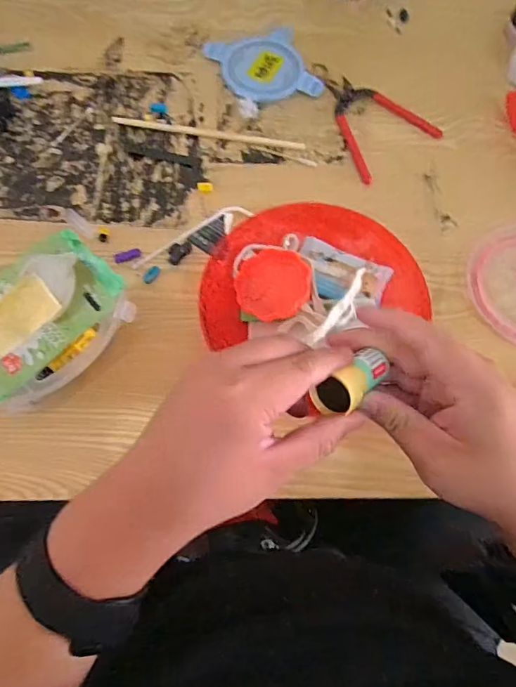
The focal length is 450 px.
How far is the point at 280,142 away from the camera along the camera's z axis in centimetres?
52.2

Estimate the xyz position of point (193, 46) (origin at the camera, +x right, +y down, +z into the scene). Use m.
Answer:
(-0.081, -0.376, 0.568)

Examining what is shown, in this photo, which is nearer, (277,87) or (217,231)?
(217,231)

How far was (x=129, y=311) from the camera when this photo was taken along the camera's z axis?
40.1 centimetres

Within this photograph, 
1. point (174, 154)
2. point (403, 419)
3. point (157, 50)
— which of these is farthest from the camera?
point (157, 50)

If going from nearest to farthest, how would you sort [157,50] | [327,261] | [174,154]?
[327,261] < [174,154] < [157,50]

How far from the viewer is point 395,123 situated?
535 millimetres

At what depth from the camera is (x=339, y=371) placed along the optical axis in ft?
0.81

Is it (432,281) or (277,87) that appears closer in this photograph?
(432,281)

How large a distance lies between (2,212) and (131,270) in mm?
161

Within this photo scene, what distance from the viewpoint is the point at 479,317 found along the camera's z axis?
0.46m

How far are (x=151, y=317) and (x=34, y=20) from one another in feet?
1.46

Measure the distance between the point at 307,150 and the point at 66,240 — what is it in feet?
0.95

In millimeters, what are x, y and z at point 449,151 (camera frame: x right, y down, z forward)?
(223, -223, 523)

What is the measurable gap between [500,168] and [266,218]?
0.924 feet

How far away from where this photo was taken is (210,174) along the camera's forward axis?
506 mm

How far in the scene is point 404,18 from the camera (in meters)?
0.59

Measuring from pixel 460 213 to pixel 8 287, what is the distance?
456mm

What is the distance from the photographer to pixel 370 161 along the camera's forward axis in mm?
521

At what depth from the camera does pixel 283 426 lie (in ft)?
0.83

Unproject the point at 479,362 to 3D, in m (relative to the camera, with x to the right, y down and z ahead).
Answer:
(0.116, 0.010, 0.237)

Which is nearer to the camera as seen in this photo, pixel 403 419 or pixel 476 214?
pixel 403 419

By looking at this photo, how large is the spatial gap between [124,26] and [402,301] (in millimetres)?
499
